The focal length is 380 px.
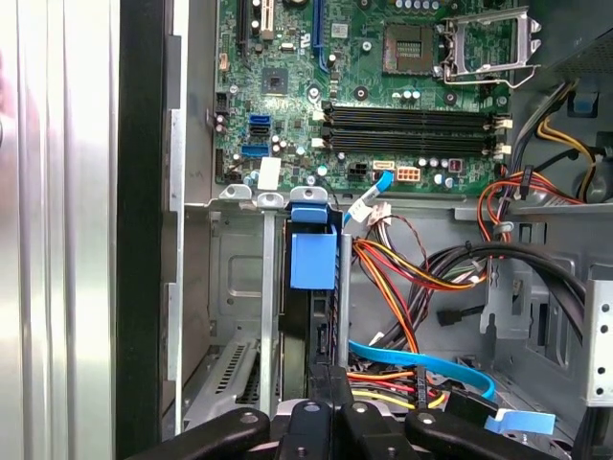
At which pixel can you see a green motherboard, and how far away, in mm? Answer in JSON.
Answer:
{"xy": [316, 86], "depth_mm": 313}

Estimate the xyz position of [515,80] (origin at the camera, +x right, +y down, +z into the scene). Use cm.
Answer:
(16.8, -12.4, 30.2)

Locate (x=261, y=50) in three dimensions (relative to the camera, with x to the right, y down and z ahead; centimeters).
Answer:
(-3.7, -15.1, 30.9)

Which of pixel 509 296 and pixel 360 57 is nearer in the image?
pixel 509 296

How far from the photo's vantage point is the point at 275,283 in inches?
7.26

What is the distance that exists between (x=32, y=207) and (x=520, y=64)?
0.425 meters

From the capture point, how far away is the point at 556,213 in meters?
0.250

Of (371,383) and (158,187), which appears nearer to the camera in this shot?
(158,187)

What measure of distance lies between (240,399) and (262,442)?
0.438ft

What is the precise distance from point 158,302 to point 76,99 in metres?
0.261

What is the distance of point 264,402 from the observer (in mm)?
184

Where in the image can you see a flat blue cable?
(421, 362)

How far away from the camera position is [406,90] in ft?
1.031

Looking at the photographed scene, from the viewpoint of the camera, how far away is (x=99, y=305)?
1.107ft

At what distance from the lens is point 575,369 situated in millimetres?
233

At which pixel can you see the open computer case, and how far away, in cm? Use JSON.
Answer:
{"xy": [144, 240], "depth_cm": 16.1}

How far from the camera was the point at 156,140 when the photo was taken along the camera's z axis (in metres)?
0.160

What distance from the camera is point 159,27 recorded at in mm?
157

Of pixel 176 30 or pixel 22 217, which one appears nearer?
pixel 176 30

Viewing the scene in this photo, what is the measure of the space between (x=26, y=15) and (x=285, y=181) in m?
0.265
